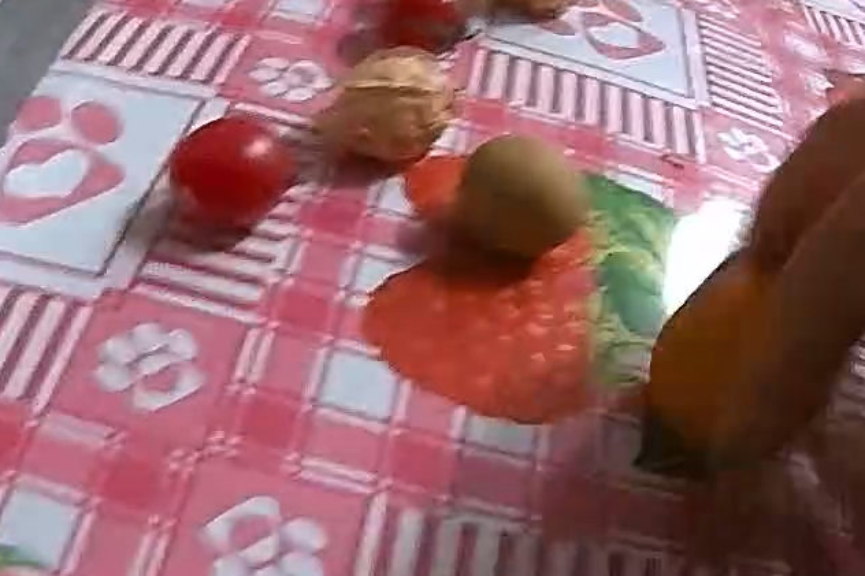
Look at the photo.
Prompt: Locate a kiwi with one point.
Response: (522, 196)

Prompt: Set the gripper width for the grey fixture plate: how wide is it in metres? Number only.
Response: No grey fixture plate in view.

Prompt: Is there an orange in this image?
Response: Yes.

